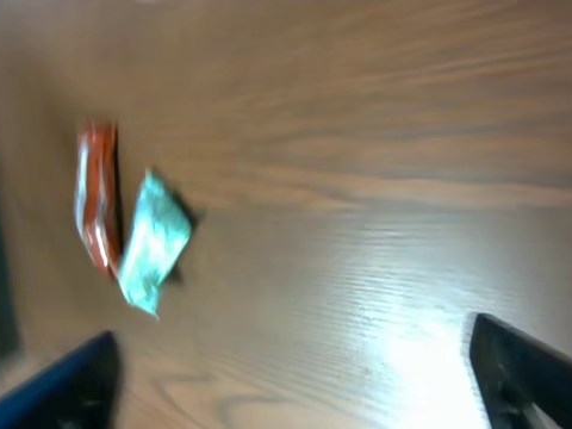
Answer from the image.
> The green packet at (160,237) sideways from the fingers: how far?
Left: 11.3 cm.
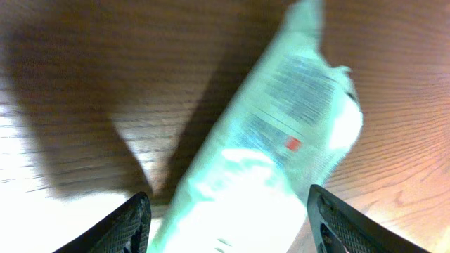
> The green packet at (282,138) sideways from the fingers: how far?
Right: 2.7 cm.
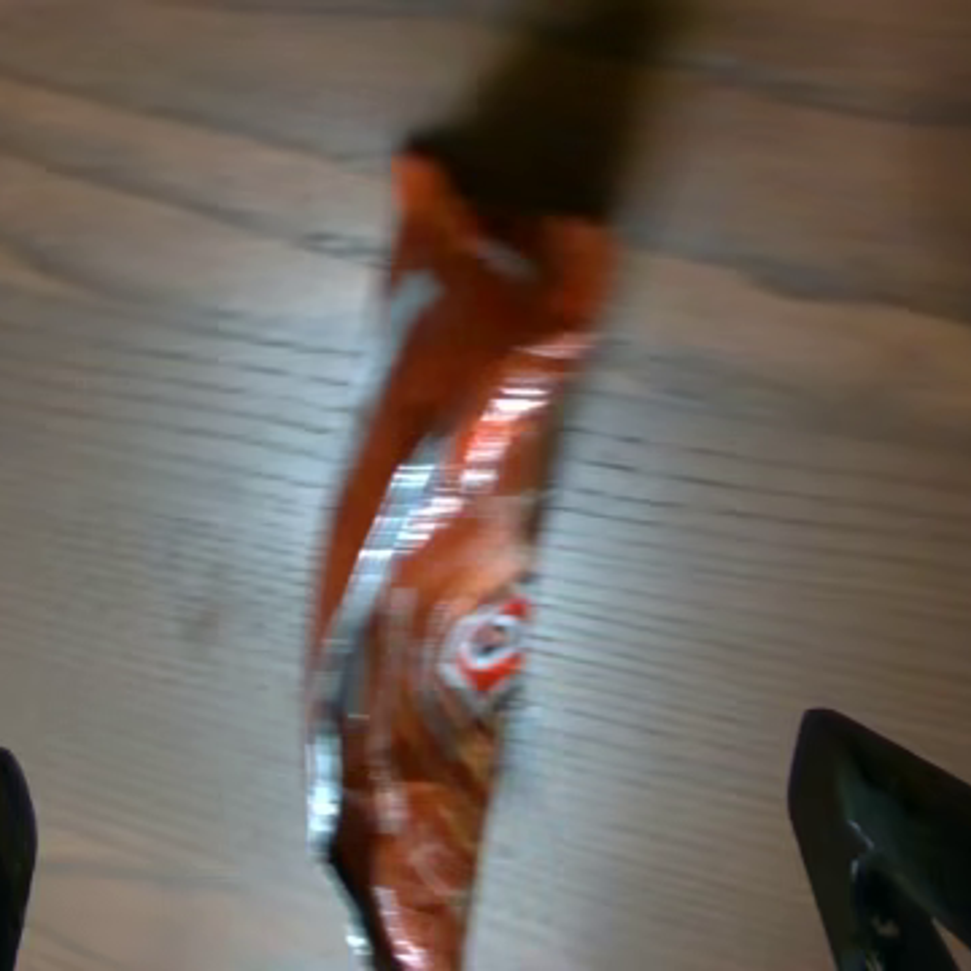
> The red wrapper at (419,484) sideways from the fingers: how far?
Right: 0.5 cm.
